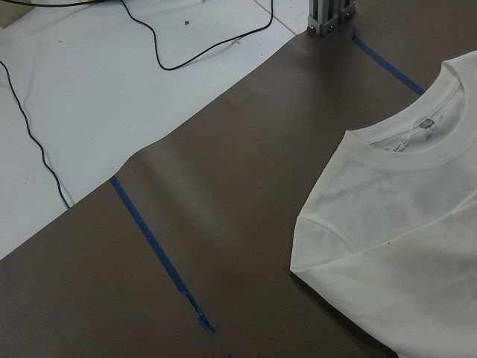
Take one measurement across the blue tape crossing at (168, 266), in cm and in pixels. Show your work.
True size ≈ 25.2 cm
Opposite edges: (111, 178), (212, 333)
Apparent size = √((212 - 111)² + (333 - 178)²) = 185 px
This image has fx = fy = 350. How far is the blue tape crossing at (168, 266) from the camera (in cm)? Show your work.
Distance = focal length · true size / apparent size = 350 · 25.2 / 185 = 47.7 cm
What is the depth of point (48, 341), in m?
0.430
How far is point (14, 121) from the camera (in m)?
0.711
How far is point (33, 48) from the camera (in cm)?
77.7
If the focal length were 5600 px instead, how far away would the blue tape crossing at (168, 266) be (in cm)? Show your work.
Distance = focal length · true size / apparent size = 5600 · 25.2 / 185 = 762.8 cm
